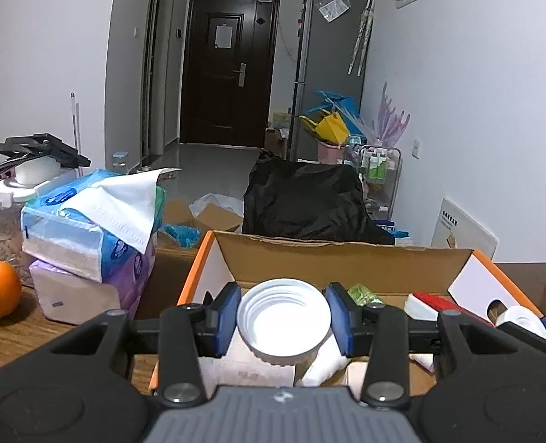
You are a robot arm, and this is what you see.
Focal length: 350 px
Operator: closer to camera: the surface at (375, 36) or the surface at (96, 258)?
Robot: surface at (96, 258)
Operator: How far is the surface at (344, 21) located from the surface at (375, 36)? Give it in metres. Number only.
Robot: 0.29
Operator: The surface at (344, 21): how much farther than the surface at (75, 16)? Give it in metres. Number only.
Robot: 0.52
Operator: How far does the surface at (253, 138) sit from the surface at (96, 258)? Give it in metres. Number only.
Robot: 4.40
